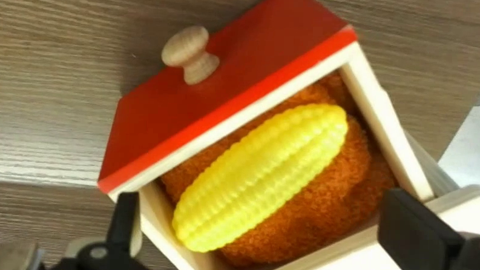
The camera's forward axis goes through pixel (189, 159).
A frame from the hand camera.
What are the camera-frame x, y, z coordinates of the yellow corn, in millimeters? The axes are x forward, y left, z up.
[186, -39, 1]
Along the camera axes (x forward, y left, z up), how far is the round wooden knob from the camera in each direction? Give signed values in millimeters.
[202, 1, 47]
